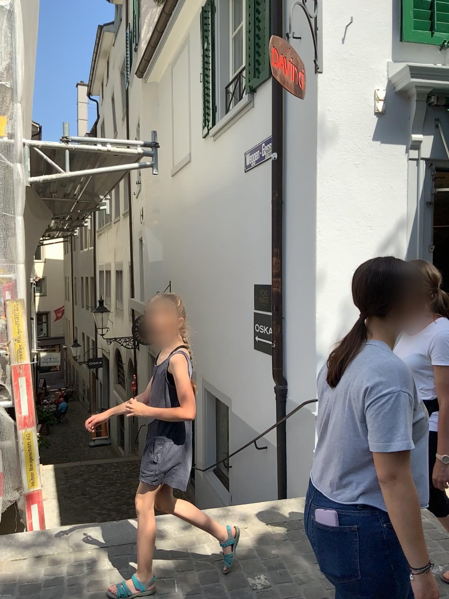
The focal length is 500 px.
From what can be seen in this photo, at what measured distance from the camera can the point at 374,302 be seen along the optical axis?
57.6 inches

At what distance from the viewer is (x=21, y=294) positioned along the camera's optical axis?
12.5 feet

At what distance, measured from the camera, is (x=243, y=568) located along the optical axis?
2.58m

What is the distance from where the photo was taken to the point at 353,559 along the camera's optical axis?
1.34 metres

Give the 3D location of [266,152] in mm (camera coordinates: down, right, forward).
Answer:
(-1419, 401, 4879)

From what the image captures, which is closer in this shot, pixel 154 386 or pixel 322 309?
pixel 154 386

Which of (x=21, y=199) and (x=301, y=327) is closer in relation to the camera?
(x=21, y=199)

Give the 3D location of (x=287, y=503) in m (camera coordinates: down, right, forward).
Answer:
(1.34, 0.41, 3.27)

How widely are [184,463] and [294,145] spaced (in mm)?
2916

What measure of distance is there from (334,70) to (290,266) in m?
1.63

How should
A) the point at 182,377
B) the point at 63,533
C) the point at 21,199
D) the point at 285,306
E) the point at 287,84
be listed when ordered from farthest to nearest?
1. the point at 285,306
2. the point at 287,84
3. the point at 21,199
4. the point at 63,533
5. the point at 182,377

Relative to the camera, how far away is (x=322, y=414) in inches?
58.4

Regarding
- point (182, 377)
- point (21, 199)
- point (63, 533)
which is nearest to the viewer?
point (182, 377)

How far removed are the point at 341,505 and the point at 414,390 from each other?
1.50 feet

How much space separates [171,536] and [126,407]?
952mm

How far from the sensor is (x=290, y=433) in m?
4.50

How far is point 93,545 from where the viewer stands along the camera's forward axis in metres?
2.76

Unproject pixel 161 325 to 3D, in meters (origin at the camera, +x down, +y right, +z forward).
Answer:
(0.13, -0.30, 2.33)

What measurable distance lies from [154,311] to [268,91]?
3340mm

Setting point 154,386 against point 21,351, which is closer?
point 154,386

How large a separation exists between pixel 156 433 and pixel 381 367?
1.31m

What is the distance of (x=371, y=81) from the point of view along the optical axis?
160 inches

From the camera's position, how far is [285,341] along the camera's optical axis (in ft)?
14.8
